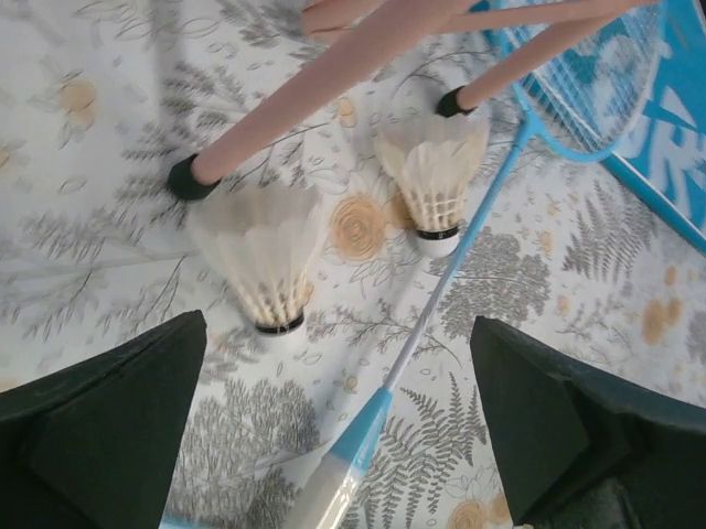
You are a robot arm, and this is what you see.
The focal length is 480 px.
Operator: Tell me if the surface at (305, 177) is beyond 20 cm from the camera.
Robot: Yes.
